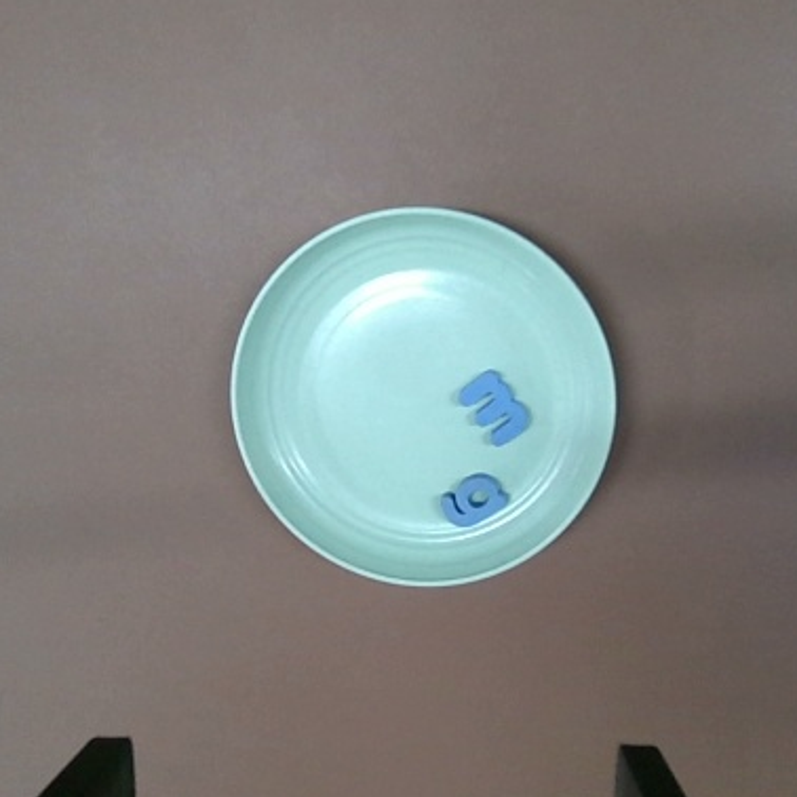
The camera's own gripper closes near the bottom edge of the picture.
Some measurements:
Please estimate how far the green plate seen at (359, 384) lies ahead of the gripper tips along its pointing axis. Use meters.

0.288 meters.

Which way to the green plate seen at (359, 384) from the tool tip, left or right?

Left.

